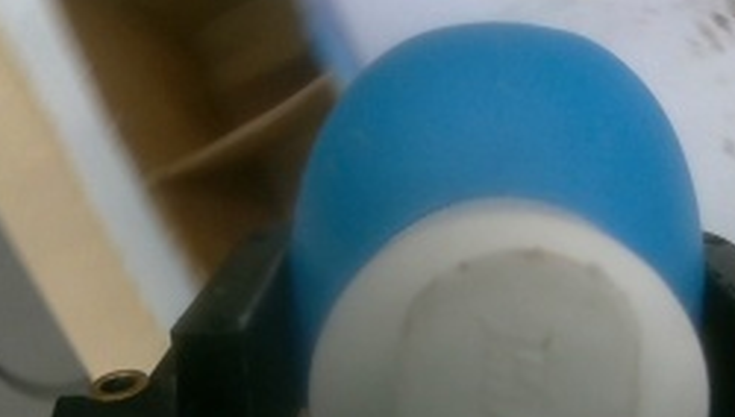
Could you estimate how far the surface at (104,286) is from the camera?
a) 185 millimetres
b) 113 millimetres
c) 300 millimetres
d) 489 millimetres
d
Let me check the distance from the open blue cardboard box at (89,157) to the surface at (289,57).
a) 95 millimetres
b) 163 millimetres
b
What's the depth to the open blue cardboard box at (89,157)?
a) 936 millimetres
b) 470 millimetres
b
Distance of the surface at (257,145) relative to the surface at (104,286)?
a) 236 millimetres
b) 845 millimetres
c) 1600 millimetres
d) 446 millimetres
a
